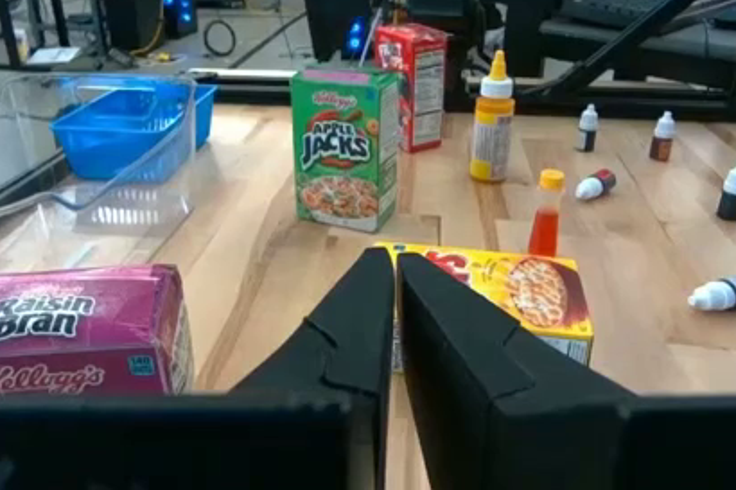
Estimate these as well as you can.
How wide do my fingers need to spread to hold the green box at pixel <345, 101>, in metres? A rough figure will do.
0.09
Length of the green box at pixel <345, 101> (longest side), in metres? A rough figure will do.
0.13
How far is the pink Raisin Bran mini box at pixel <70, 331> from where the picture was taken, in metres? A rough figure will do.
0.18
What's the z-distance of the green box at pixel <345, 101> from the camera, in metres? A rough figure will do.
0.45
